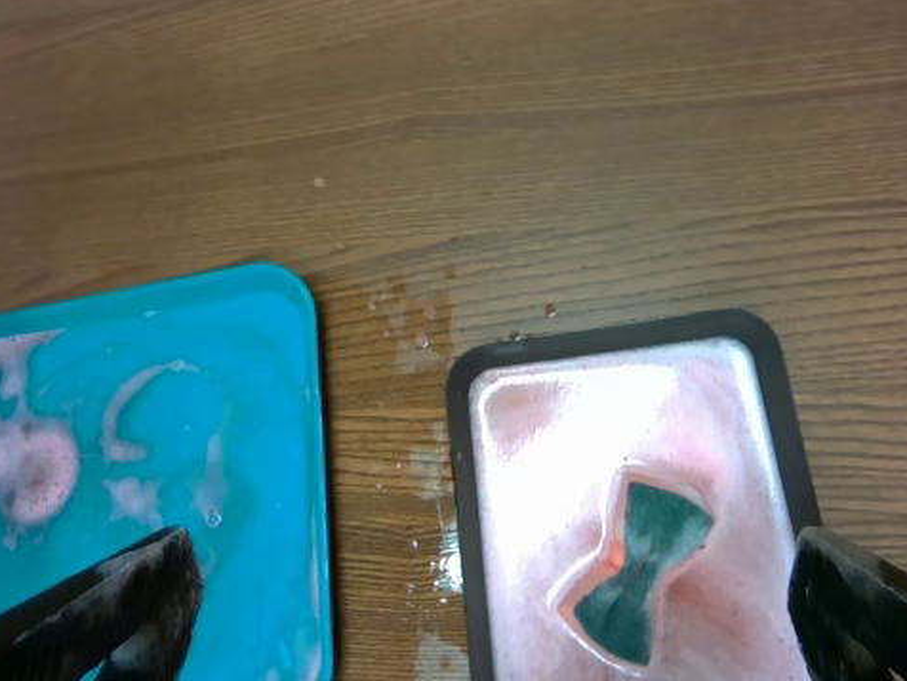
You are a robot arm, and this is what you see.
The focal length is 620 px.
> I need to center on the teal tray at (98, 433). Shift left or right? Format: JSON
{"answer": "left"}
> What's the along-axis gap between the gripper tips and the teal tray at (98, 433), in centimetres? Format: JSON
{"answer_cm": 29.0}
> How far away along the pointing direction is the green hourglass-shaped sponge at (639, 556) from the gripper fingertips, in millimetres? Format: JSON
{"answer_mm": 194}
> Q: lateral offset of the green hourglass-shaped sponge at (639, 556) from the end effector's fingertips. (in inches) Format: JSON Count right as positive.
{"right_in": 3.2}
